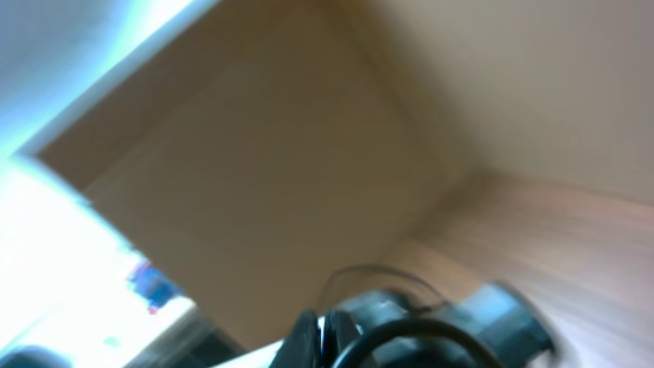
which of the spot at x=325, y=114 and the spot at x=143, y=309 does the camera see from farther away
It's the spot at x=143, y=309.
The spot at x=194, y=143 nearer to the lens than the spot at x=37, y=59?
Yes
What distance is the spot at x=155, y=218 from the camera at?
Its depth is about 0.832 meters.
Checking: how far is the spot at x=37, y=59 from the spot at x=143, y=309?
Approximately 1.309 meters.
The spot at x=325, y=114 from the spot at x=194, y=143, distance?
Approximately 0.296 meters.
